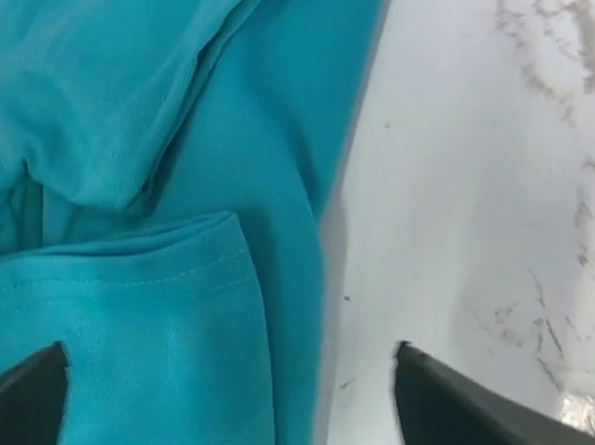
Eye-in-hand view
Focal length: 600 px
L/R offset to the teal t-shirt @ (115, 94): 4 centimeters left
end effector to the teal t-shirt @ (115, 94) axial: 9 centimeters
